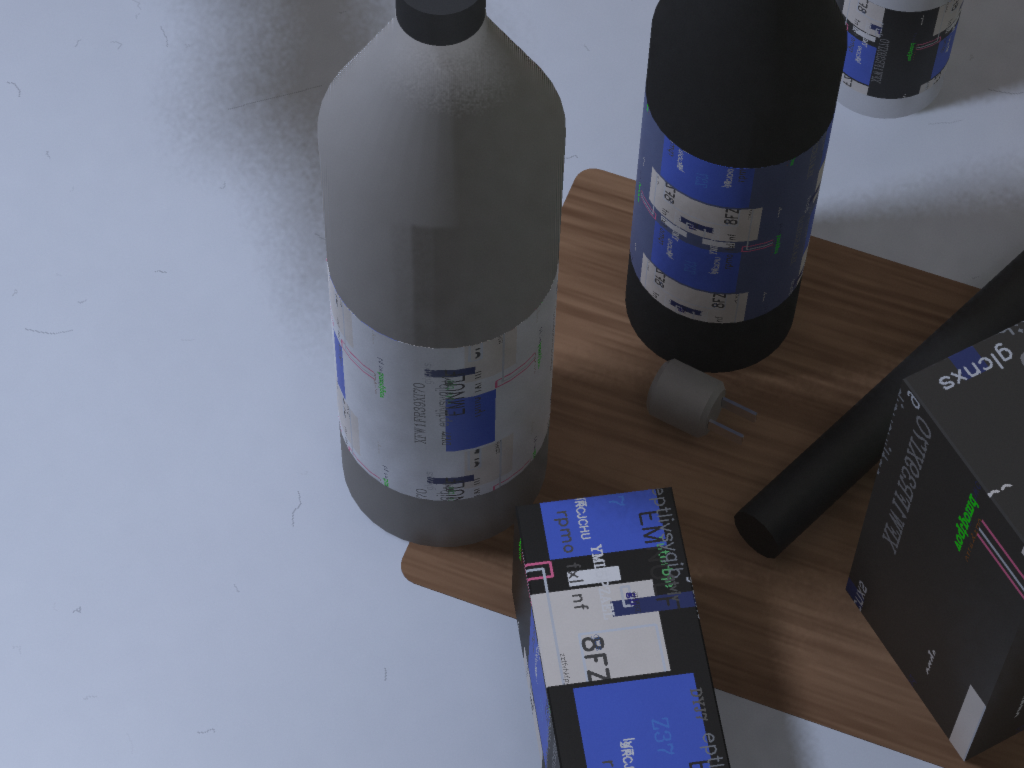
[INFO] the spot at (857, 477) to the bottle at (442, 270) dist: 26 cm.
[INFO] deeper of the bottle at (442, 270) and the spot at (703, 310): The spot at (703, 310).
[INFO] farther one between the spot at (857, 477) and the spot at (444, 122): The spot at (857, 477).
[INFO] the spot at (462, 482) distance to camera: 106 cm.
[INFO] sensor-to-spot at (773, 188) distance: 104 cm.
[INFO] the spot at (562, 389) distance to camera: 114 cm.
